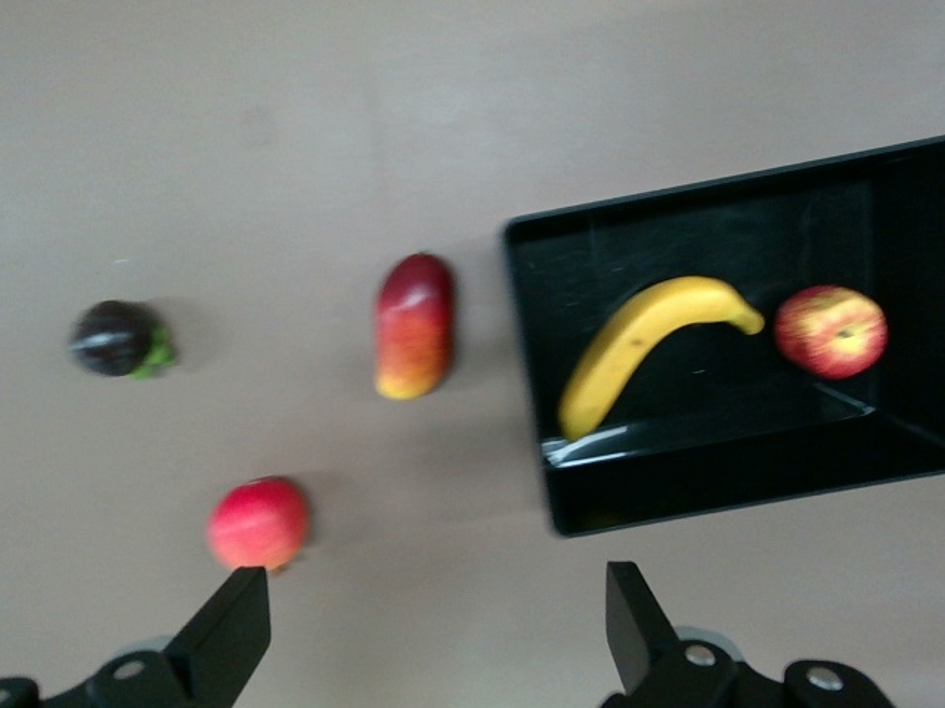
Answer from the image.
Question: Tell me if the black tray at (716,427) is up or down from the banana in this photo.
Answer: down

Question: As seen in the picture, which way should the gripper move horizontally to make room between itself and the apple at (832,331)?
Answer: left

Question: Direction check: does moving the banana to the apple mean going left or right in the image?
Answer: right

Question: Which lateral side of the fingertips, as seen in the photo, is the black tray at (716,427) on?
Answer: right

